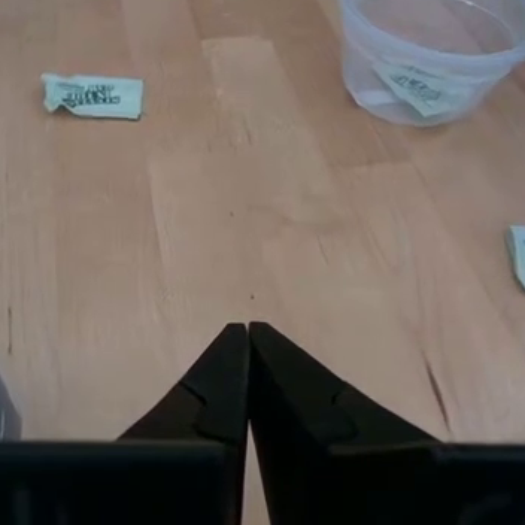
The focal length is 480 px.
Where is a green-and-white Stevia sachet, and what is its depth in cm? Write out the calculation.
Location: (96, 96)
Edges: (45, 93), (141, 99)
Size in the image = sqrt((141 - 45)^2 + (99 - 93)^2) = 96 px
Real size: about 5.5 cm
Distance = focal length * real size / size in the image = 480 * 5.5 / 96 = 27.5 cm
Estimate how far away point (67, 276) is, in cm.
21.3
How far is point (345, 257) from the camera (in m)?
0.221
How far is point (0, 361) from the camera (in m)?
0.190
